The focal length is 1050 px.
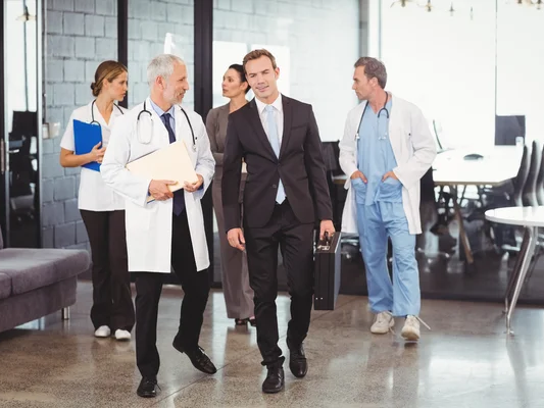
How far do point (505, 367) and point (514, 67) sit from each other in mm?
2442

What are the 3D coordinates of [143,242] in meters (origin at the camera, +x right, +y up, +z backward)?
(-0.57, -0.17, -4.69)

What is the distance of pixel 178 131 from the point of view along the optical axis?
4.82 m

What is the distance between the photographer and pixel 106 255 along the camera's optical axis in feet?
19.7

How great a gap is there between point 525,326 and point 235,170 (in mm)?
2385

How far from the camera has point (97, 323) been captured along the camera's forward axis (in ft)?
20.0

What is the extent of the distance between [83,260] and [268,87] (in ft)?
7.81

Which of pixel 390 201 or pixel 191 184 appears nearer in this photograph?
pixel 191 184

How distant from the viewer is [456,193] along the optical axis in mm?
7157

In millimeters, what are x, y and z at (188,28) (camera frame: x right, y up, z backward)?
(-607, 1278, -7658)

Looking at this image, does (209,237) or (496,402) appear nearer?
(496,402)

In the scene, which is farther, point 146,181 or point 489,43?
point 489,43

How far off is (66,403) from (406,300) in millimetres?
2111

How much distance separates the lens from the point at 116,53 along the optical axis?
25.7 ft

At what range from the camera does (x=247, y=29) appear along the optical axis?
7482mm

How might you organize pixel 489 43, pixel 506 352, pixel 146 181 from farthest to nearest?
pixel 489 43 > pixel 506 352 > pixel 146 181

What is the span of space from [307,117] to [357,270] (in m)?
2.79

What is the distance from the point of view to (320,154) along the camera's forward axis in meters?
4.92

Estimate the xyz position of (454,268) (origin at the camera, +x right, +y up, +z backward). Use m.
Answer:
(1.25, -0.44, -7.21)

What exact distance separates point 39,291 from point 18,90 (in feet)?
7.99

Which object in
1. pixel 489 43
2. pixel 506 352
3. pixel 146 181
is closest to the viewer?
pixel 146 181

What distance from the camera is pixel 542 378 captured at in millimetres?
5055

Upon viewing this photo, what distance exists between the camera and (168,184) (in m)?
4.67
